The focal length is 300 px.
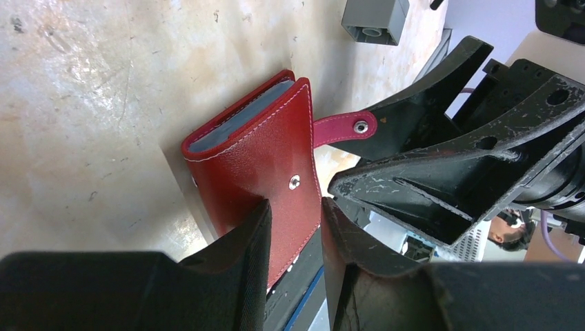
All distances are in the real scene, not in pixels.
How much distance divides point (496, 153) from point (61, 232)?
17.4 centimetres

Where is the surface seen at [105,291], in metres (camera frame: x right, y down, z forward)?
(-0.020, 0.013, 0.031)

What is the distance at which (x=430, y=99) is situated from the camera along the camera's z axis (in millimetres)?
199

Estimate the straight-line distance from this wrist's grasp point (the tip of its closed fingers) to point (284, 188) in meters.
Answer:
0.013

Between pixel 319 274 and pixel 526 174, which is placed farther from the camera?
pixel 319 274

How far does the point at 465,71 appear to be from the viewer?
190mm

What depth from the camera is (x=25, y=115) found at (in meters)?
0.073

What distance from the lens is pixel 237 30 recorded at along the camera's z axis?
0.404 feet

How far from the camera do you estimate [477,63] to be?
0.188 m

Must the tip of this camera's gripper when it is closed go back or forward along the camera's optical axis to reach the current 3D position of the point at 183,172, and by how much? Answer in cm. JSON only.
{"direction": "back", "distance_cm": 2.8}

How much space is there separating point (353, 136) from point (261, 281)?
122 millimetres

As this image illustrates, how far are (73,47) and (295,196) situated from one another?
0.119 m

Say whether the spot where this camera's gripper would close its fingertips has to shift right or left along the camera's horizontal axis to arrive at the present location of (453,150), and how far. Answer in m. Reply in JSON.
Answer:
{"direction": "right", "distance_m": 0.077}

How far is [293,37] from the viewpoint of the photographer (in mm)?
157

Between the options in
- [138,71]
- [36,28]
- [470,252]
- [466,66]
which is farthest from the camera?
[470,252]

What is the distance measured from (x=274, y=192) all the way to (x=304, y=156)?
2.6 centimetres

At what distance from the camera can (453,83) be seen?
194mm

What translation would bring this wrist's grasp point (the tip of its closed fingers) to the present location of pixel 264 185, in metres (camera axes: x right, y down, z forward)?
(-0.016, -0.010, -0.006)

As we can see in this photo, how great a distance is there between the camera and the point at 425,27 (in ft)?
1.284

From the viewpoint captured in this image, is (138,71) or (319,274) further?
(319,274)

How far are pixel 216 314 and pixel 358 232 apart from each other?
5.7 centimetres

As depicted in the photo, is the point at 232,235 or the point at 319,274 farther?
the point at 319,274

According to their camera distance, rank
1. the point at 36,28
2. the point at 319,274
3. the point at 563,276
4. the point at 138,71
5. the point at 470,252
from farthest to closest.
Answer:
1. the point at 470,252
2. the point at 319,274
3. the point at 138,71
4. the point at 36,28
5. the point at 563,276

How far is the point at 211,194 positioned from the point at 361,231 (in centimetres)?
6.1

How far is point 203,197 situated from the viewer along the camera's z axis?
12.4 cm

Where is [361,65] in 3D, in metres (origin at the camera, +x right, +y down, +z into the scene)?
(0.053, -0.083, 0.246)

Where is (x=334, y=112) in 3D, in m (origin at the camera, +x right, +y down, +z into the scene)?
(0.029, -0.040, 0.227)
